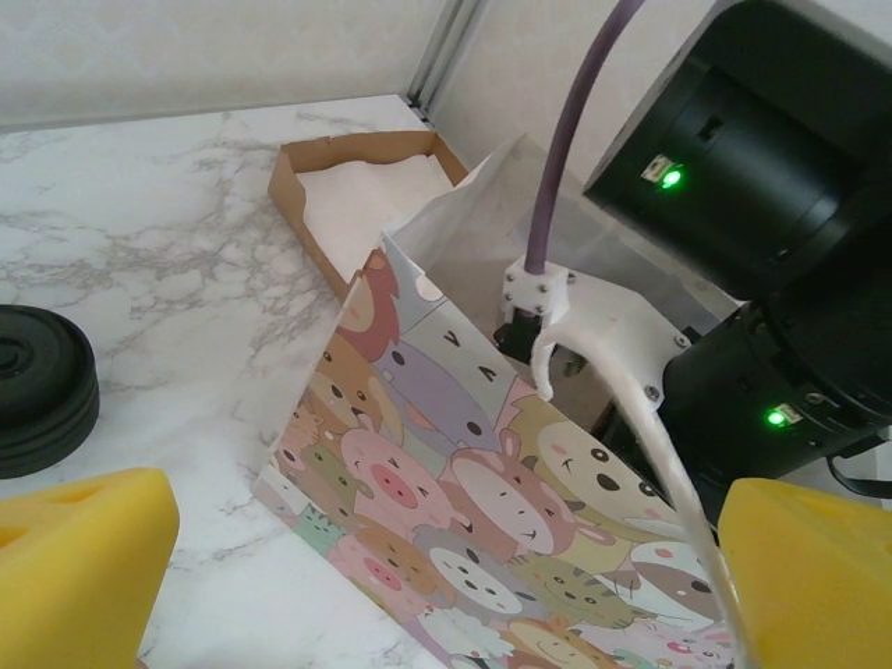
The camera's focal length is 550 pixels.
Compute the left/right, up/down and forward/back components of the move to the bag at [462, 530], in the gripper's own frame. Right: 0.5cm, down: 12.8cm and forward: 10.3cm.
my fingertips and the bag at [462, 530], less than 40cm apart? Yes.
